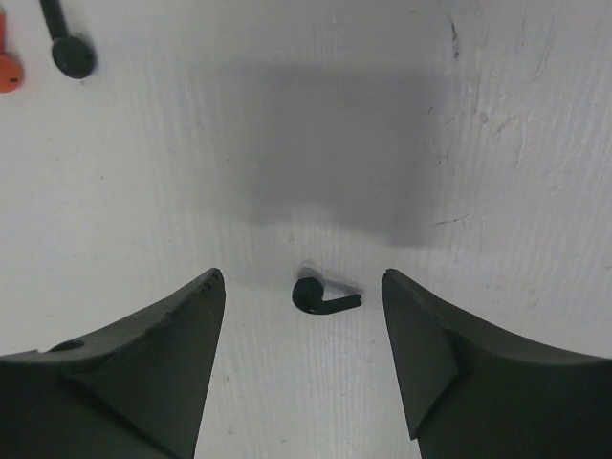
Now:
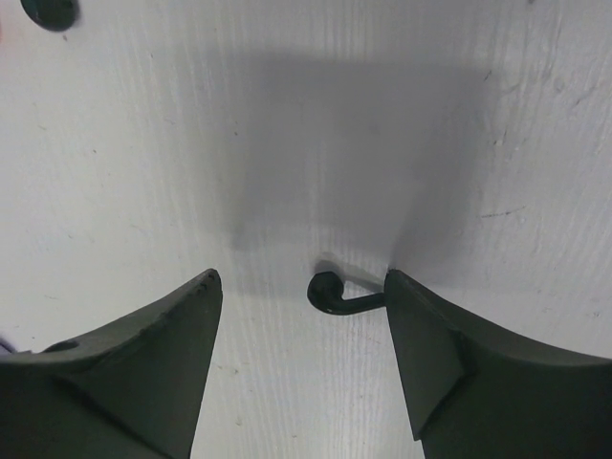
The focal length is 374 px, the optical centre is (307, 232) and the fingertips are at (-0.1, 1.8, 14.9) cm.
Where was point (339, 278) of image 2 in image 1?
[319, 283]
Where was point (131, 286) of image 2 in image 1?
[129, 300]
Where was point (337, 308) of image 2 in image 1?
[318, 309]
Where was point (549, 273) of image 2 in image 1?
[493, 270]
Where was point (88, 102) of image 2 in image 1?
[99, 135]
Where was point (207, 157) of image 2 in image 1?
[204, 181]
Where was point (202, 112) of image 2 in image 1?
[199, 143]
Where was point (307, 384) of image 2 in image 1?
[294, 387]
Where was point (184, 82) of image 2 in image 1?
[184, 118]
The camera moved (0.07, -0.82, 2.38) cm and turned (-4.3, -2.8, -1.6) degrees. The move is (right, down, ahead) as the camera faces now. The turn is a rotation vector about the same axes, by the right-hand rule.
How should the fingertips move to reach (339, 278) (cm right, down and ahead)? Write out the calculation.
Match in image 1: (319, 283)
Lens distortion: small
Corrected for the turn = (319, 283) rotated by (4.3, 2.8, 1.6) degrees = (336, 255)
Disparity in y = 255 - 278 = -23 px
Pixels from centre = 255 - 232 = 23 px
Depth = (focal length × move down - pixels from centre × move ahead) / disparity = (374 × (-0.82) - 23 × 2.38) / (-23) = (-306.68 - 54.74) / (-23) = -361.42 / (-23) = 15.7 cm
Right of the camera = (x - centre x) × depth / focal length = (339 - 307) × 15.7 / 374 = 1.3 cm
Down from the camera = (y - centre y) × depth / focal length = (278 - 232) × 15.7 / 374 = 1.9 cm
Offset = (right, down, depth) - fingertips = (1.3, 1.9, 15.7) - (-0.1, 1.8, 14.9) = (1.4, 0.1, 0.8) cm
Between the fingers? yes
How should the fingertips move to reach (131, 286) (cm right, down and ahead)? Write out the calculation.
Match in image 1: (129, 300)
Lens distortion: small
Corrected for the turn = (129, 300) rotated by (4.3, 2.8, 1.6) degrees = (151, 266)
Disparity in x = 151 - 131 = 20 px
Pixels from centre = 151 - 307 = -156 px
Depth = (focal length × move right - pixels from centre × move ahead) / disparity = (374 × 0.07 - (-156) × 2.38) / 20 = (26.18 - (-371.28)) / 20 = 397.46 / 20 = 19.9 cm
Right of the camera = (x - centre x) × depth / focal length = (131 - 307) × 19.9 / 374 = -9.4 cm
Down from the camera = (y - centre y) × depth / focal length = (286 - 232) × 19.9 / 374 = 2.9 cm
Offset = (right, down, depth) - fingertips = (-9.4, 2.9, 19.9) - (-0.1, 1.8, 14.9) = (-9.3, 1.1, 5.0) cm
Between the fingers? no
